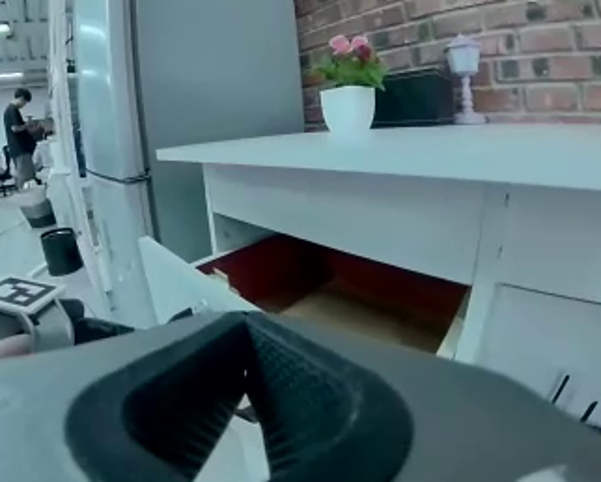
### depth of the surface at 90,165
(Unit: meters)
0.658 meters

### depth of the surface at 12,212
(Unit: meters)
2.723 meters

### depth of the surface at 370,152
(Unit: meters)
0.131 meters

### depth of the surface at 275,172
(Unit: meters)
0.261 meters

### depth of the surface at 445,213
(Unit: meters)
0.175 meters

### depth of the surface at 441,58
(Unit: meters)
0.558 meters

